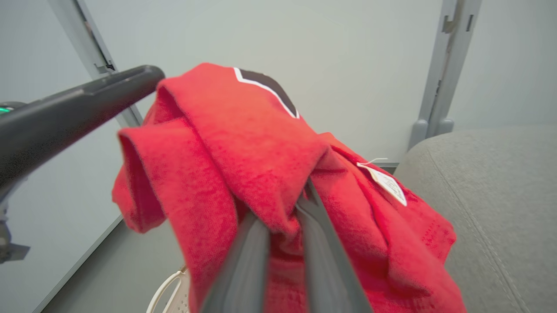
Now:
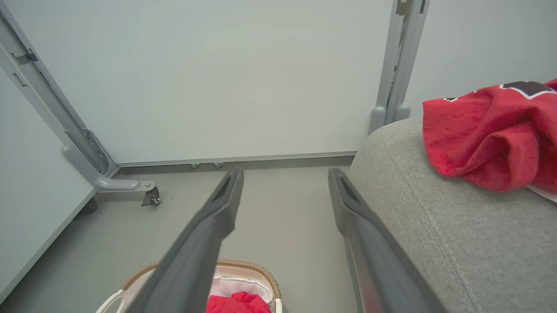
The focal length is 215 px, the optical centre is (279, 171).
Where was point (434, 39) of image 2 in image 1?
[480, 55]
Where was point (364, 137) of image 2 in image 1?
[406, 148]
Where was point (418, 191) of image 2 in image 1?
[464, 199]
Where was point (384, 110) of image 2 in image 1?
[426, 123]
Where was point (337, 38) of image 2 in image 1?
[381, 55]
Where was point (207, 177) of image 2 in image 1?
hidden
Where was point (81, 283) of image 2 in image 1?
[135, 268]
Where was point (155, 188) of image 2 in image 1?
hidden
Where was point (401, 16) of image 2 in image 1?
[447, 34]
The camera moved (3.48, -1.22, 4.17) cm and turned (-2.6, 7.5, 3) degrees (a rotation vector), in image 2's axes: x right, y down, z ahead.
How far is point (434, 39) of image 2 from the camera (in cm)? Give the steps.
In image 1: (480, 55)
Lens distortion: too large to triangulate
Depth ≈ 51.5 cm
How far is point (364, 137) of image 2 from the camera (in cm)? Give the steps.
In image 1: (406, 148)
Lens distortion: small
Without the rotation = (406, 148) rotated by (2.6, -7.5, -3) degrees = (370, 134)
Disparity in x = 370 - 364 = 6 px, too small to triangulate
Depth ≈ 70.5 cm
